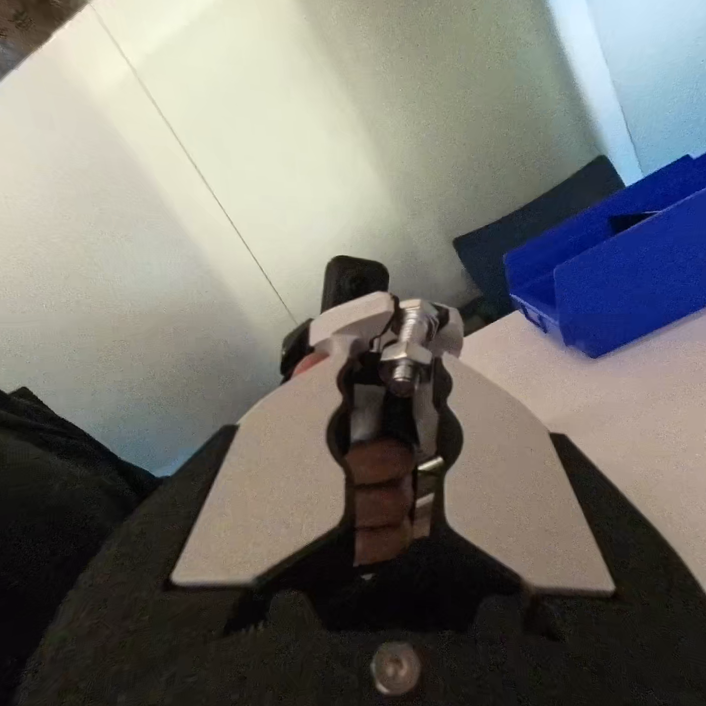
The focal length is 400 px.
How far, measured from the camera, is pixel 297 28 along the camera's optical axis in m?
1.216

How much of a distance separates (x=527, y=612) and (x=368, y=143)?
4.546ft

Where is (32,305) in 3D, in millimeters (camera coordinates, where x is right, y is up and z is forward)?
(-1013, 141, 1437)

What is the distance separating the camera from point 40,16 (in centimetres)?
238.9

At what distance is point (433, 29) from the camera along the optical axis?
119.9 centimetres

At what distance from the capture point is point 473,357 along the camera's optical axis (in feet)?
1.788

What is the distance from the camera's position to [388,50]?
3.993ft

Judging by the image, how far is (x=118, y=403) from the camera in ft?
4.960

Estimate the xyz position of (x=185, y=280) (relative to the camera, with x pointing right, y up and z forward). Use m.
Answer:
(-0.525, 0.223, 1.396)

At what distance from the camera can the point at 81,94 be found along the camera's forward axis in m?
1.284

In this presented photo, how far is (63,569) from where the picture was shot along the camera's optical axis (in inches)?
9.24

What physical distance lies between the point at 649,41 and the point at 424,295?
2.662 ft

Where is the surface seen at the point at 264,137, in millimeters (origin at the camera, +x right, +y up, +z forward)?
(-246, 627, 1283)

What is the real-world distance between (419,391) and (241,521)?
0.390 ft

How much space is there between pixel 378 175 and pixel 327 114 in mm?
219

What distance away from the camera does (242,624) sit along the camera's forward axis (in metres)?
0.062
